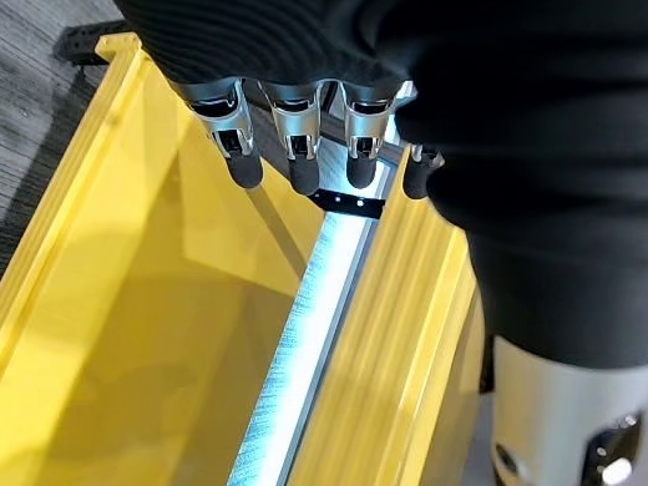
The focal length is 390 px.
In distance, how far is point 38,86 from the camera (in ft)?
1.748

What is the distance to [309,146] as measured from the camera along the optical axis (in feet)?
0.548

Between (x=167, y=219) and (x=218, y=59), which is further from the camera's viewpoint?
(x=167, y=219)

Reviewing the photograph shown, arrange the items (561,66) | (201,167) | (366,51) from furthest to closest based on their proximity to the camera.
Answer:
1. (201,167)
2. (366,51)
3. (561,66)

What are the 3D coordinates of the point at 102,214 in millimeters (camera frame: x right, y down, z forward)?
(-218, -27, 389)

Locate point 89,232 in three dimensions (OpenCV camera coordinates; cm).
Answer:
(-22.7, -1.0, 38.0)

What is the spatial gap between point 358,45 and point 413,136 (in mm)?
18

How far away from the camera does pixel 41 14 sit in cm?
52.7

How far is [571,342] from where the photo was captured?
57mm

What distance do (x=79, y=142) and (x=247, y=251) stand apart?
0.237 m

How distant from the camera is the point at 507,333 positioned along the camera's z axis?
0.064 meters

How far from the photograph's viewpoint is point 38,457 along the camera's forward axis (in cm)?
36.1

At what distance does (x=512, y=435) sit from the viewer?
2.73 inches

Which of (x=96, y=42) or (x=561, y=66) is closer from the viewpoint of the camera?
(x=561, y=66)

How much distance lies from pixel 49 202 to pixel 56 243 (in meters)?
0.044

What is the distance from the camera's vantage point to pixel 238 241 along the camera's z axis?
54.3 cm

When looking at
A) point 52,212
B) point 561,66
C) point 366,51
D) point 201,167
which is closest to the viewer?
point 561,66

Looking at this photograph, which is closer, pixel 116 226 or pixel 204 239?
pixel 116 226

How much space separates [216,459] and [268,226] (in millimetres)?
358

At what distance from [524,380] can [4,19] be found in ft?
2.221

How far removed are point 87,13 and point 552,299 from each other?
2.319 feet

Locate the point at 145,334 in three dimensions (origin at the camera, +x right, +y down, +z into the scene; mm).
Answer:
(-205, 105, 441)

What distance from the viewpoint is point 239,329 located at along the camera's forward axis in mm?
568
